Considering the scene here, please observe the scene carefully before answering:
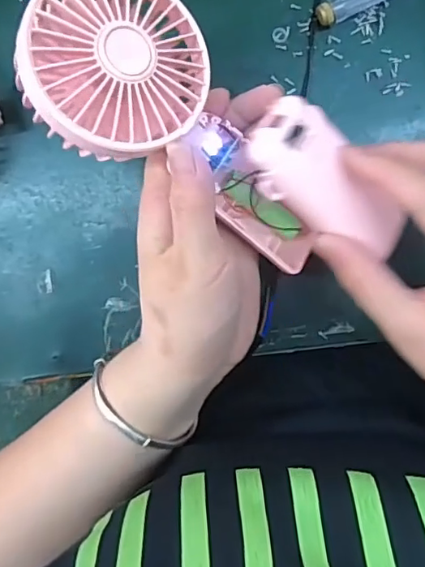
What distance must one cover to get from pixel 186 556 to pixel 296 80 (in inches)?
10.10

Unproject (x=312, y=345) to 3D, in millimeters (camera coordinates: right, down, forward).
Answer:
(62, 35, 338)

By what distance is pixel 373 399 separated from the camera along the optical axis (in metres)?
0.34

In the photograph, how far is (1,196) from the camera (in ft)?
1.12

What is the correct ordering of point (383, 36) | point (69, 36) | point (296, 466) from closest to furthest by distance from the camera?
1. point (69, 36)
2. point (296, 466)
3. point (383, 36)

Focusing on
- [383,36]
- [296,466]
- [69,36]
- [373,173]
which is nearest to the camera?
[69,36]

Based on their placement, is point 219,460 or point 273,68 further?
point 273,68

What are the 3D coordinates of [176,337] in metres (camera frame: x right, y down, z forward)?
(-0.017, 0.023, 0.262)

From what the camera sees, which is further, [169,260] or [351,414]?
[351,414]

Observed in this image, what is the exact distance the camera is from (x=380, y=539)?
0.24 m

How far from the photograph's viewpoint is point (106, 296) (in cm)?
34.3

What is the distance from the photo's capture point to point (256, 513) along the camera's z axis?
0.25m

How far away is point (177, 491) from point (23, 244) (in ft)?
0.58

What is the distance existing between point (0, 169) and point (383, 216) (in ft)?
0.80

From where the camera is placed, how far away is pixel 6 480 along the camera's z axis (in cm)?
32.0

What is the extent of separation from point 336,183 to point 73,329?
191 mm

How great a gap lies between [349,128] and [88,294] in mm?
196

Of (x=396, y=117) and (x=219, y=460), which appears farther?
(x=396, y=117)

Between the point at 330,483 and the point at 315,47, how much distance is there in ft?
0.80

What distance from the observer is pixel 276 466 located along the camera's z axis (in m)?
0.27

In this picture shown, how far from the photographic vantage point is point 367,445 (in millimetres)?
280

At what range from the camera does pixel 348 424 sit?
0.30 m

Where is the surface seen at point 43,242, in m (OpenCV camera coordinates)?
(-0.109, -0.028, 0.342)
